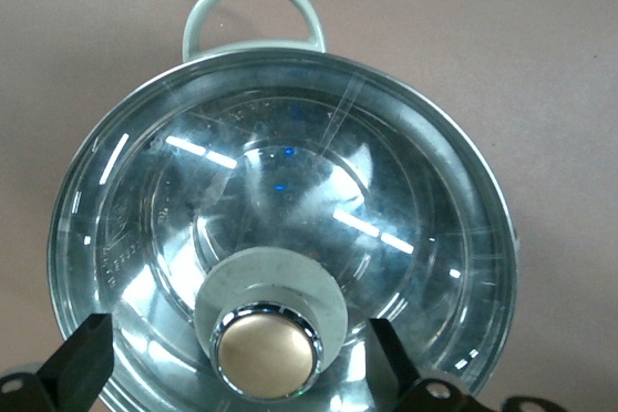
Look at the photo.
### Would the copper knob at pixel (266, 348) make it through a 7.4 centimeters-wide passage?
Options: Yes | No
Yes

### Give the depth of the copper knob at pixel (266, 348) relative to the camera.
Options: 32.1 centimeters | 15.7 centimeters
15.7 centimeters

